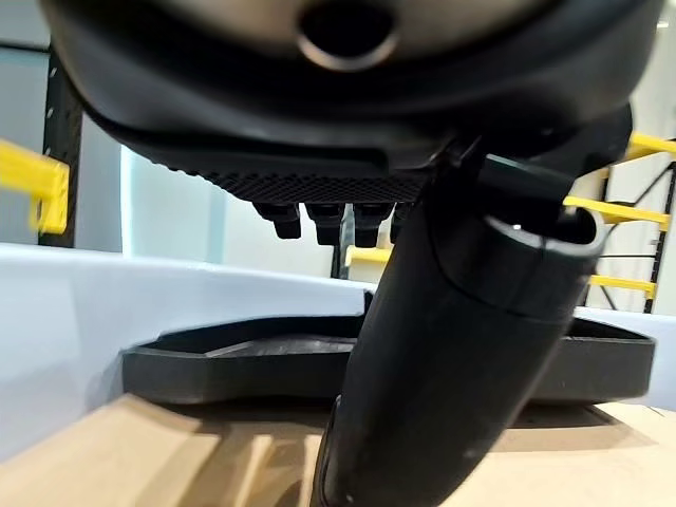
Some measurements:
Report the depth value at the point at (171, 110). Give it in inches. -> 2.2 inches
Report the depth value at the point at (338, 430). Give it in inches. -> 3.7 inches
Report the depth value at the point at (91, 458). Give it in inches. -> 6.5 inches
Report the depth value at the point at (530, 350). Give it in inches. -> 2.3 inches
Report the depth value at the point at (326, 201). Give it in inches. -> 3.5 inches
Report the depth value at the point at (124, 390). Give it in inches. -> 8.5 inches
